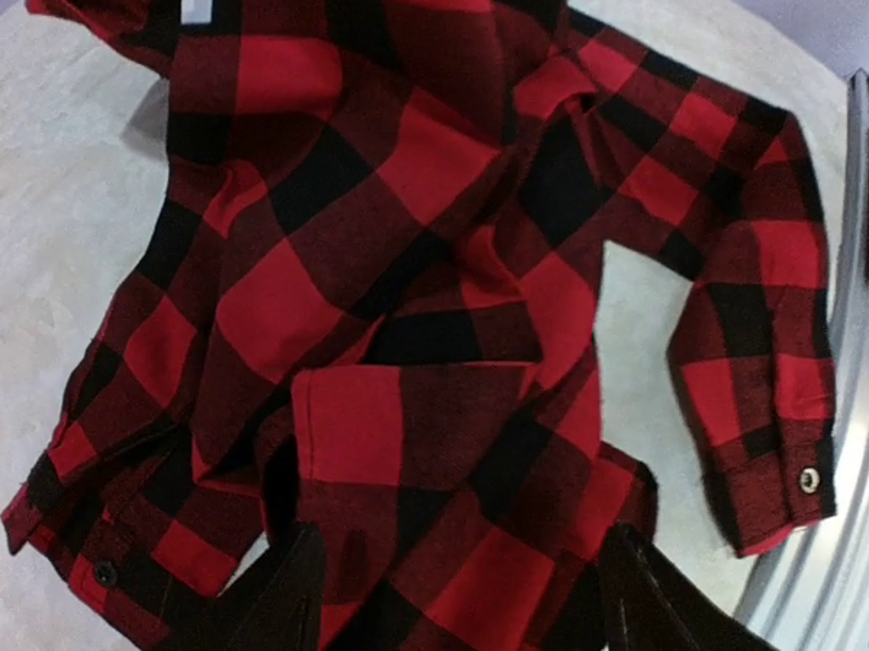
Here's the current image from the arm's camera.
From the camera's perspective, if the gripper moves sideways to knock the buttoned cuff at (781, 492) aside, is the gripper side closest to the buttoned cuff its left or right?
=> Right
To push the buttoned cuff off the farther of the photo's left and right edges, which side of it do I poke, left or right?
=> Right
